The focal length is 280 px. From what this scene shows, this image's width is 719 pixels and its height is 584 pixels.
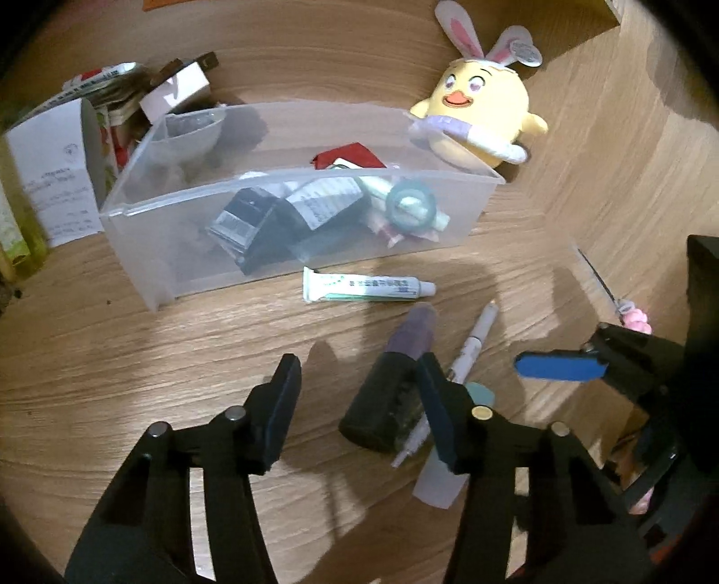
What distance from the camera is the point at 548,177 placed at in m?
0.316

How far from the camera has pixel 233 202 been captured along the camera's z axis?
0.116 m

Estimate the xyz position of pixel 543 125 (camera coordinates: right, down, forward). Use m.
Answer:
(0.224, -0.201, 0.234)

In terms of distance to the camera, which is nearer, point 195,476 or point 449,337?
point 195,476

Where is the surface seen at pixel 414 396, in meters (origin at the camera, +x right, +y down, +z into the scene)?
(0.025, 0.049, 0.119)

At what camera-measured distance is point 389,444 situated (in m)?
0.104

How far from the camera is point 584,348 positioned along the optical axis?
0.406ft

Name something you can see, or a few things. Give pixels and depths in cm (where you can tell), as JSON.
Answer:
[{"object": "translucent purple cap", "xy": [412, 332], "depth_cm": 14.4}, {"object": "slim white pen", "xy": [468, 355], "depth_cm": 15.1}, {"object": "clear plastic bin", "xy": [135, 216]}, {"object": "white ointment tube", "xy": [364, 288], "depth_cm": 16.9}]

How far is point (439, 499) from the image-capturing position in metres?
0.095

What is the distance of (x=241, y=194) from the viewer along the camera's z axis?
0.373 feet

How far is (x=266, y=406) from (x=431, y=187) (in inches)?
5.89

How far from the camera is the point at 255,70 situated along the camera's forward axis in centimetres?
24.5

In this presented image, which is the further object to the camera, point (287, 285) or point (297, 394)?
point (287, 285)

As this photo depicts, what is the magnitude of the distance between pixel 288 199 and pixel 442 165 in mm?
171

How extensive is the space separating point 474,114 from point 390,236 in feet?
0.778

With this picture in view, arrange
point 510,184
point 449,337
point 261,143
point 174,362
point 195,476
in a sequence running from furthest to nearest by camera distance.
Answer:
point 510,184
point 261,143
point 449,337
point 174,362
point 195,476

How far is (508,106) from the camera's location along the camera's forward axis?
0.842ft

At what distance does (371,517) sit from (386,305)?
127 mm
